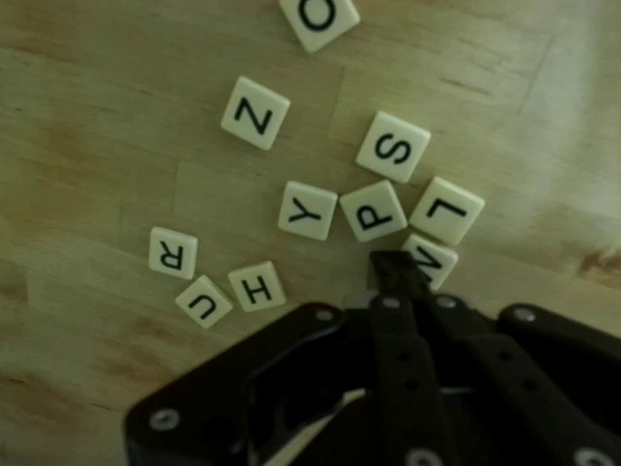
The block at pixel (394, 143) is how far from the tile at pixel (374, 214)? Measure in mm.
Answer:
Close to 26 millimeters.
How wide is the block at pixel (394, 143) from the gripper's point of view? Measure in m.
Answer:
It's about 0.019 meters across.
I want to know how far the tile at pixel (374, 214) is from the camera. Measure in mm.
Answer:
About 166 millimeters from the camera.
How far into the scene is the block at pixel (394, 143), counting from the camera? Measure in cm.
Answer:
Looks like 15.4 centimeters.
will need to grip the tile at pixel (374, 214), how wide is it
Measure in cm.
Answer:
Maybe 1.9 centimeters.
